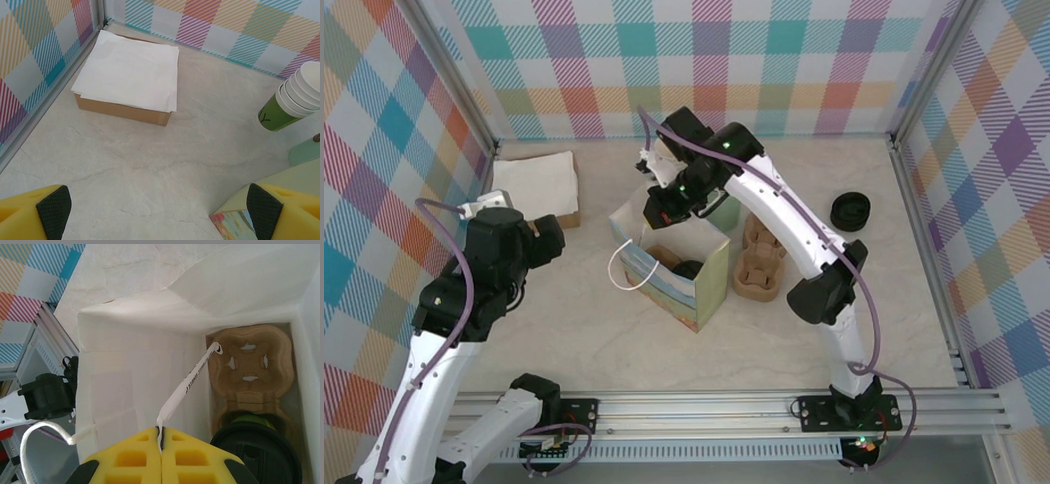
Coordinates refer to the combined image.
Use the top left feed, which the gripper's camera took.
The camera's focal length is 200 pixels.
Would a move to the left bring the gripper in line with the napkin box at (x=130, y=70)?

yes

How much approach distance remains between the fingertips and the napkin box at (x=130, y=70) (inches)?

approx. 15.1 inches

